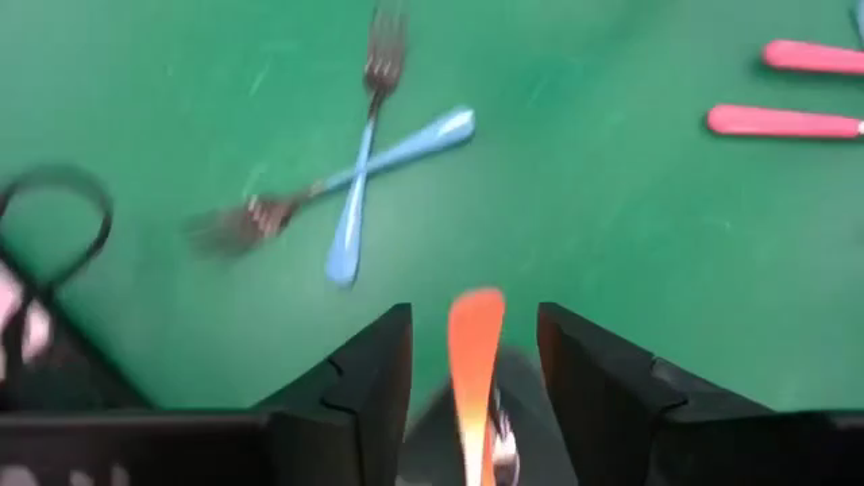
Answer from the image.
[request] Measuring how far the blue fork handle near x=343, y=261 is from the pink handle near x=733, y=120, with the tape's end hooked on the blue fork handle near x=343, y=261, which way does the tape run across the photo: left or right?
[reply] right
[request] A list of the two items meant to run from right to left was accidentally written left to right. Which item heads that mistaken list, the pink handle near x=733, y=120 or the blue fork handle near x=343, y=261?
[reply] the blue fork handle
